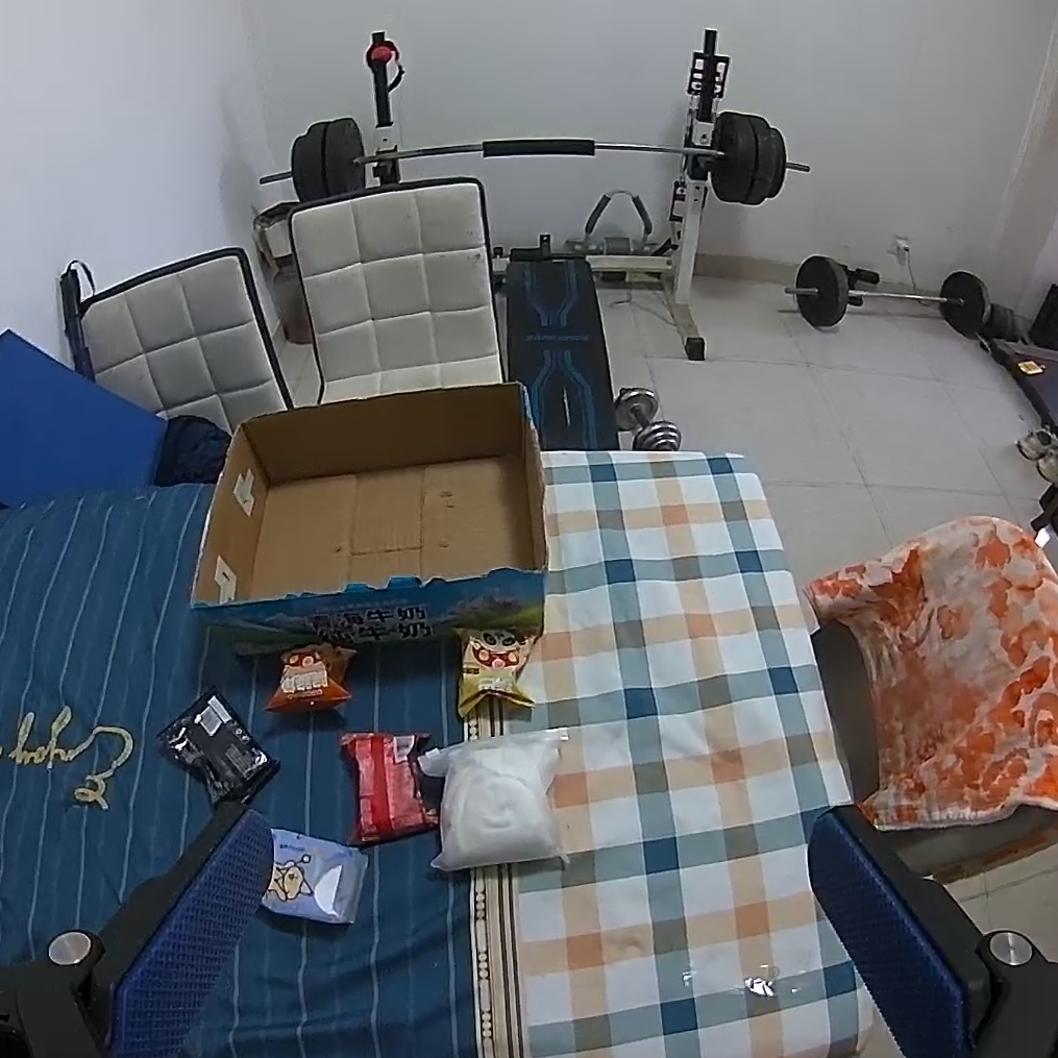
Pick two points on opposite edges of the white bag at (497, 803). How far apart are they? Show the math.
True span: about 10.5 cm
Edges: (490, 738), (505, 864)
Span in the image = sqrt((505 - 490)^2 + (864 - 738)^2) = 127 px
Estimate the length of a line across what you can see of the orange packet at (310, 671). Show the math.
True span: about 5.9 cm
Edges: (310, 646), (310, 710)
Span in the image = 710 - 646 = 64 px
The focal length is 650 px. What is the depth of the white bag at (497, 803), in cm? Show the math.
Distance = focal length * true span / span in the image = 650 * 10.5 / 127 = 53.7 cm
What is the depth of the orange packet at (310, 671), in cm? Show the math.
Distance = focal length * true span / span in the image = 650 * 5.9 / 64 = 59.9 cm
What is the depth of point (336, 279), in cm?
111.3
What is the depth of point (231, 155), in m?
1.42
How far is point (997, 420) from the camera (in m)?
1.90
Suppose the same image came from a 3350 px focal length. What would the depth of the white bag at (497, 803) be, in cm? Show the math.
Distance = focal length * true span / span in the image = 3350 * 10.5 / 127 = 277.0 cm
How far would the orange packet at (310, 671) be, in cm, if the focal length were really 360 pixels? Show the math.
Distance = focal length * true span / span in the image = 360 * 5.9 / 64 = 33.2 cm
